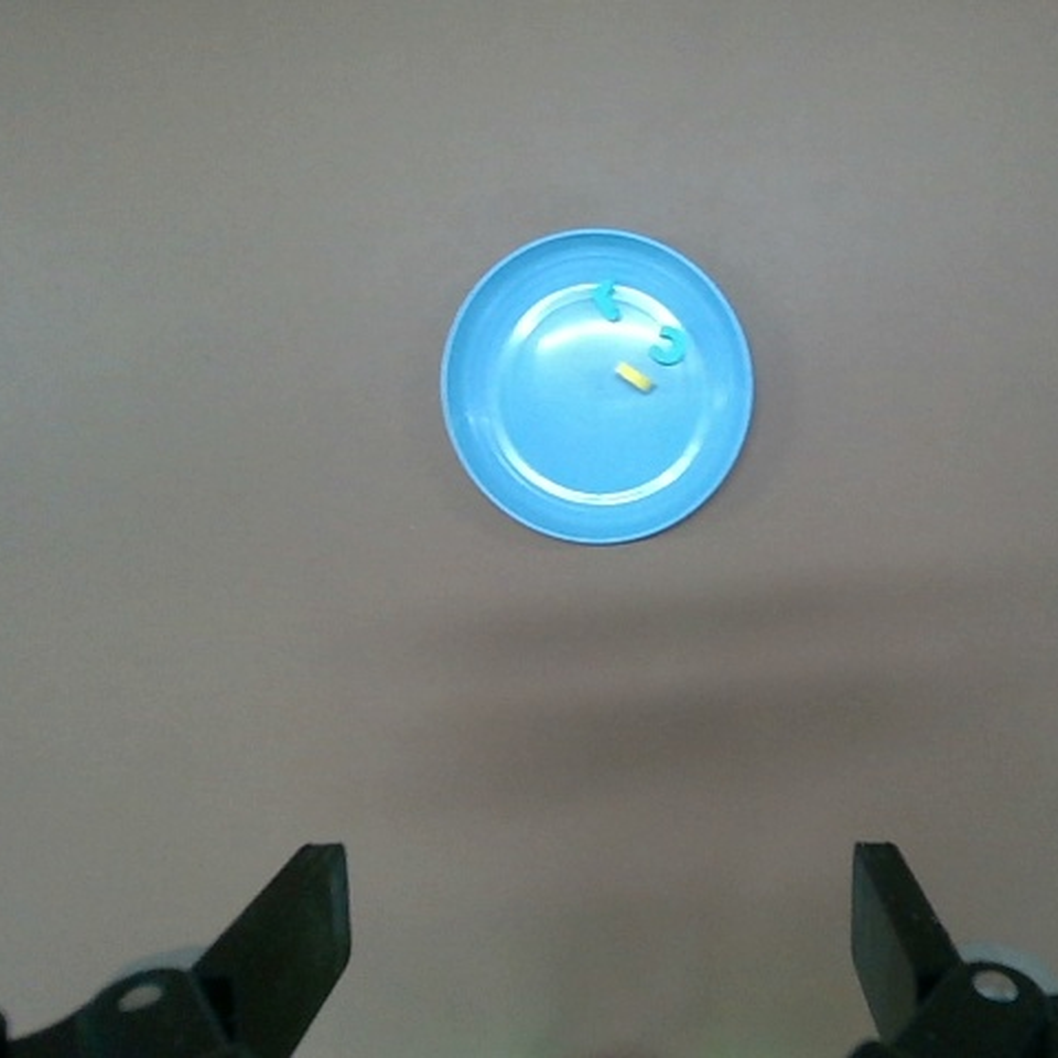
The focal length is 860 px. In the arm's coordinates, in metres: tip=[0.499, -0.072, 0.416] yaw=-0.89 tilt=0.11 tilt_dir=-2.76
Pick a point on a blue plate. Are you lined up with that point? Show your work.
Blue plate: at (598, 369)
Where the gripper would land: (661, 511)
Gap right in the picture ≈ -0.040 m
Gap up in the picture ≈ 0.093 m
Picture right, in the arm's axes = (cos(yaw), sin(yaw)) = (cos(-0.89), sin(-0.89)) = (0.629, -0.777)
Picture up, in the arm's axes = (-sin(yaw), cos(yaw)) = (0.777, 0.629)
Move = gap right · picture right + gap up · picture up = -0.040 · (0.629, -0.777) + 0.093 · (0.777, 0.629) = (0.047, 0.090) m
Goal = tip + move = (0.499, -0.072) + (0.047, 0.090) = (0.546, 0.018) m
Distance to move = √(0.047² + 0.090²) = 0.102 m
Lined up (within 0.02 m)? 0.102 ≥ 0.02, so no
